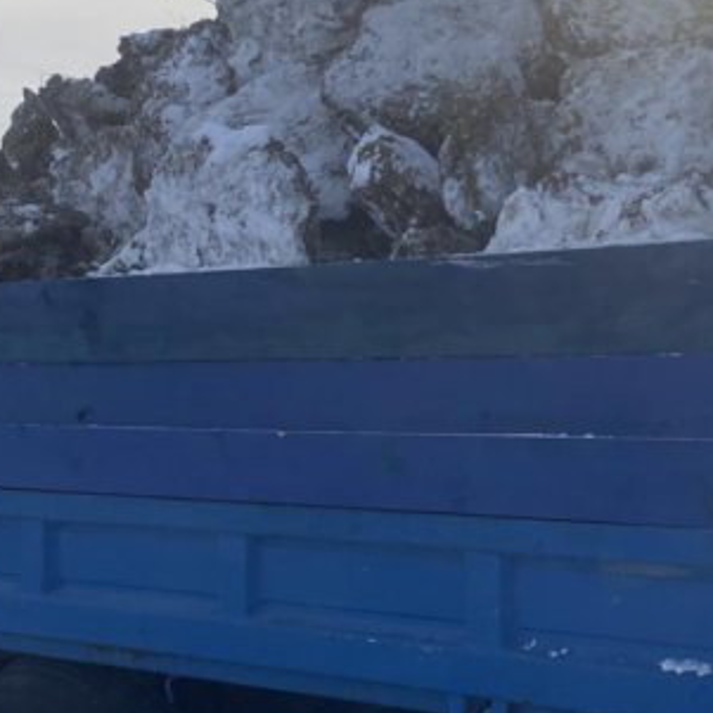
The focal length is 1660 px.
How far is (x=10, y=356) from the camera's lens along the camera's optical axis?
15.1ft

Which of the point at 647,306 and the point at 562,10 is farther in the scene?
the point at 562,10

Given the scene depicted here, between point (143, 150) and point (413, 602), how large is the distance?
9.79 ft

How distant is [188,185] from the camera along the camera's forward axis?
561 centimetres

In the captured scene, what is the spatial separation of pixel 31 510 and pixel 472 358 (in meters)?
1.53

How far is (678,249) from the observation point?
10.5 feet

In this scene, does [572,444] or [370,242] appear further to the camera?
[370,242]

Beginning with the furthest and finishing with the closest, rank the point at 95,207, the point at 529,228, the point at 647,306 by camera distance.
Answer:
the point at 95,207 > the point at 529,228 > the point at 647,306

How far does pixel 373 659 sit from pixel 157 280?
3.67 ft

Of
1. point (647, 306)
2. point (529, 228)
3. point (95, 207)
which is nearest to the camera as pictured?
point (647, 306)

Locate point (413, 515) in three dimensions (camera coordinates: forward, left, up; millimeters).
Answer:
(3624, -125, -347)

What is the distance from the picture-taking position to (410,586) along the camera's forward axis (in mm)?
3642

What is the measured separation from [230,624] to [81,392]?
79cm

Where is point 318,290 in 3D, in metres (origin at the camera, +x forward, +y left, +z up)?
(3.84, 0.09, 0.15)

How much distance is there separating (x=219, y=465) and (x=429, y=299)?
0.75 meters

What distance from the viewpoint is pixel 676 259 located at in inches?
127

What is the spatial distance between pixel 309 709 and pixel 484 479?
1.04 metres

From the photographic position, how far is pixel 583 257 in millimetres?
3351

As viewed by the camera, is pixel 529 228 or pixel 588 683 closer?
pixel 588 683

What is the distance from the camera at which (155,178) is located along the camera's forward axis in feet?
19.2

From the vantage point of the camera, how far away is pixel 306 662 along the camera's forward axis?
382 centimetres

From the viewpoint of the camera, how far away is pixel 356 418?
12.3ft

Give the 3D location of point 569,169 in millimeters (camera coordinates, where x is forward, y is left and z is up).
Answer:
(5031, -646, 565)
